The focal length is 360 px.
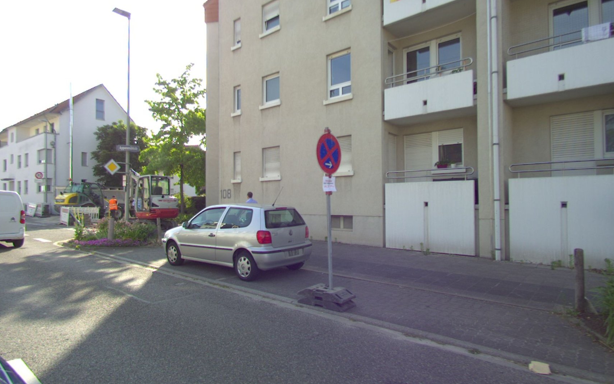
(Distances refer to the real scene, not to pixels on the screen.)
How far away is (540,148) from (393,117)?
12.2 ft

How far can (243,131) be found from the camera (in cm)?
1463

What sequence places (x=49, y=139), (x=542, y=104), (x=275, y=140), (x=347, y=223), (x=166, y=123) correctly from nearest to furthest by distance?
(x=542, y=104)
(x=347, y=223)
(x=275, y=140)
(x=166, y=123)
(x=49, y=139)

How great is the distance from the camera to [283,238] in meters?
6.69

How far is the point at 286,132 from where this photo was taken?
1312 centimetres

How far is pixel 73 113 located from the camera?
3523cm

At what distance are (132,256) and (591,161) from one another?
12203 mm

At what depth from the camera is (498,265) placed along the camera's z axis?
8.65 m

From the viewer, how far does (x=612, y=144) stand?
340 inches

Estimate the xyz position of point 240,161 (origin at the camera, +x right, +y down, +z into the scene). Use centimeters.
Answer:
(-278, -121, 1477)

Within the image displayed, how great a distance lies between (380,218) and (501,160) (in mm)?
3459

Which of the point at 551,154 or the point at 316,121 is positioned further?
the point at 316,121

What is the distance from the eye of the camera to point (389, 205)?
415 inches

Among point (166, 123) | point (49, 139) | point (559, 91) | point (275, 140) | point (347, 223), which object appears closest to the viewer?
point (559, 91)

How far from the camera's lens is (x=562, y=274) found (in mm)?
7791

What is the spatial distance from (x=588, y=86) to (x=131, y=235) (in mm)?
12838

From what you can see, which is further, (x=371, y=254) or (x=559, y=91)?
(x=371, y=254)

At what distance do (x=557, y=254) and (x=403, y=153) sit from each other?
495cm

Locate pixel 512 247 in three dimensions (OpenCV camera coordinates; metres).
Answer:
(4.79, 1.25, 8.71)

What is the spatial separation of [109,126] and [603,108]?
135ft

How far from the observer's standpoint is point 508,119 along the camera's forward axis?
9345 mm

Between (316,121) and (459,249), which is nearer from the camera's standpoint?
(459,249)

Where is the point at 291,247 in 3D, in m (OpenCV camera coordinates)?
(-0.30, 1.04, 6.94)
